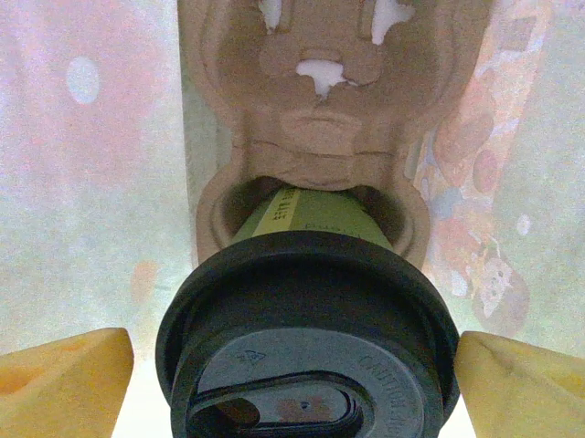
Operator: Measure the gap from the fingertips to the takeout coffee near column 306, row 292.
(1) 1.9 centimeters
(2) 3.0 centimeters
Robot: 1
